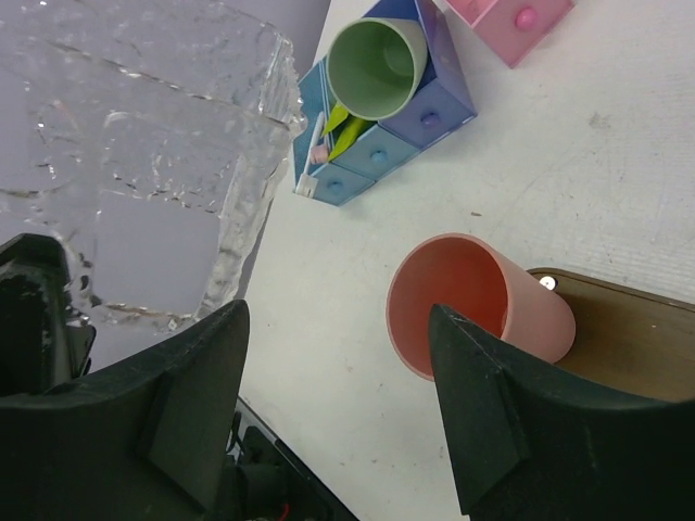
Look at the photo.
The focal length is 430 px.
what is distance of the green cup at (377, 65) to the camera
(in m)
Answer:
about 0.423 metres
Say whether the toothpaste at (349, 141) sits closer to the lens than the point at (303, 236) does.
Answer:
yes
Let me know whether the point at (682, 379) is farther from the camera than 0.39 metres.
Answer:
no
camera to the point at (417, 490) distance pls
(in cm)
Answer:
about 41.1 centimetres
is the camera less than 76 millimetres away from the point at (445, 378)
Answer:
no
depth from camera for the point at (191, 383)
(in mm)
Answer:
about 95 millimetres
